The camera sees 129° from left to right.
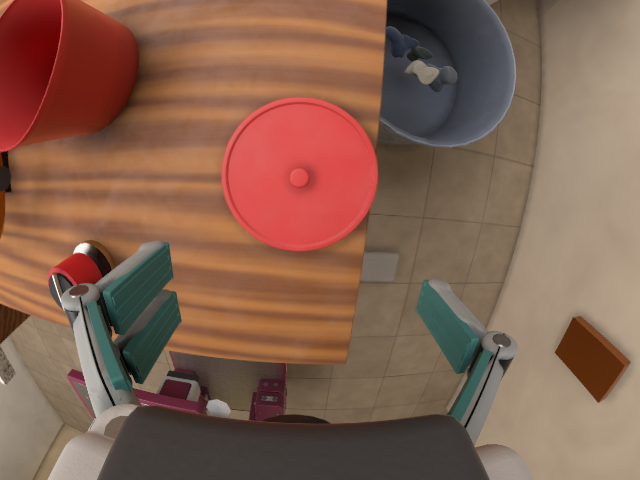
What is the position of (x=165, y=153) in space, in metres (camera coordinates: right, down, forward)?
(-0.161, -0.090, 0.257)

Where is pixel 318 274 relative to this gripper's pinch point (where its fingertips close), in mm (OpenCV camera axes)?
(9, 14, 184)

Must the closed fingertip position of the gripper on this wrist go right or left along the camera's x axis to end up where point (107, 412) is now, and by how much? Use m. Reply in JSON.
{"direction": "left", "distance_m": 0.029}

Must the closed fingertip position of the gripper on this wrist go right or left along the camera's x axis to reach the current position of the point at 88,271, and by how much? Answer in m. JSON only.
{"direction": "left", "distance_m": 0.257}

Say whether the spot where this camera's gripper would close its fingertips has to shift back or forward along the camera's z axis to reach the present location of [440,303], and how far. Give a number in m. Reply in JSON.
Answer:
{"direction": "back", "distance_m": 0.017}

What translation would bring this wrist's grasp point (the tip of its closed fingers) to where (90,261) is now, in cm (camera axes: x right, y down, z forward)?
(-26.3, 0.1, 13.0)

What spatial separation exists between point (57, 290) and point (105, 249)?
86mm

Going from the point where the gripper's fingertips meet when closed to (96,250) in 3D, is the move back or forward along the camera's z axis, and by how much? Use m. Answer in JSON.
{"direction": "forward", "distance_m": 0.146}

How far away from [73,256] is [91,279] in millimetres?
39

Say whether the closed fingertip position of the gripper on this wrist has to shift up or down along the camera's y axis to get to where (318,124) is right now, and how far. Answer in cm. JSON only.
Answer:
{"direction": "up", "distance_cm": 13.3}

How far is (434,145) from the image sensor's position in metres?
0.670

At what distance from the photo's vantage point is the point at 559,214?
0.937 m

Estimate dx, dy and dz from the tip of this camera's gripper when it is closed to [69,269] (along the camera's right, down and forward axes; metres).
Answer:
(-0.267, 0.008, 0.097)

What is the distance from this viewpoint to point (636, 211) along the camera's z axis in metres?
0.529

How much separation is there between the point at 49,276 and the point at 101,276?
0.070m

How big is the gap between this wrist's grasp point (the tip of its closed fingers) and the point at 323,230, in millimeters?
163

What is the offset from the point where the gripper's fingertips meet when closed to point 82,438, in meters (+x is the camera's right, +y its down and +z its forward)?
(-0.029, 0.008, -0.104)

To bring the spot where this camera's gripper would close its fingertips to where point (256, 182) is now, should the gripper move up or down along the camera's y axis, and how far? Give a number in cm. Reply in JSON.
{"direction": "up", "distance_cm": 8.0}

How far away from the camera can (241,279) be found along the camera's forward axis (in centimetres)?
31.2

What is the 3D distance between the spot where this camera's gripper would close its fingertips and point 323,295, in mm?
199
